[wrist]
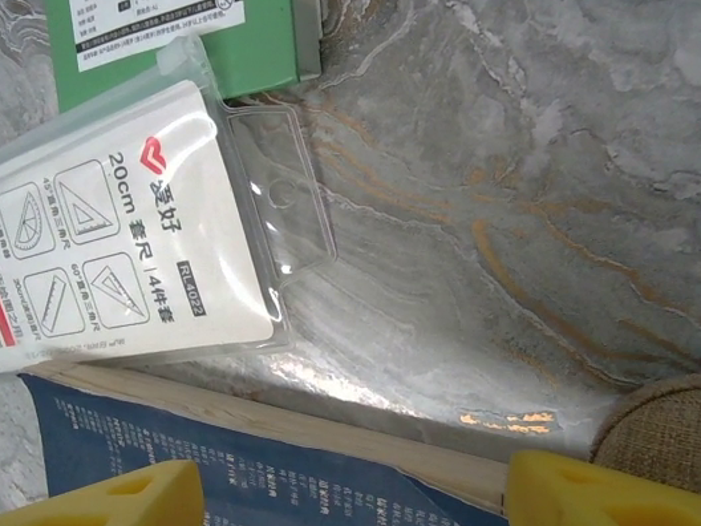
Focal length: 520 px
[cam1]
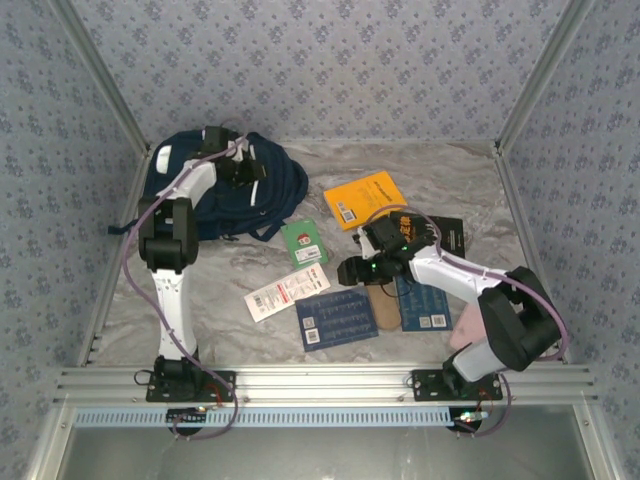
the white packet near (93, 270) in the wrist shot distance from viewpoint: 17 centimeters.
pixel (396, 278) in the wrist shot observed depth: 14 centimeters.
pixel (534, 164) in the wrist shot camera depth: 12 centimeters.
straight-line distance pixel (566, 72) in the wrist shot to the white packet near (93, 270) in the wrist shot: 15 centimeters.
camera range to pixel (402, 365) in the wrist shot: 14 centimeters.
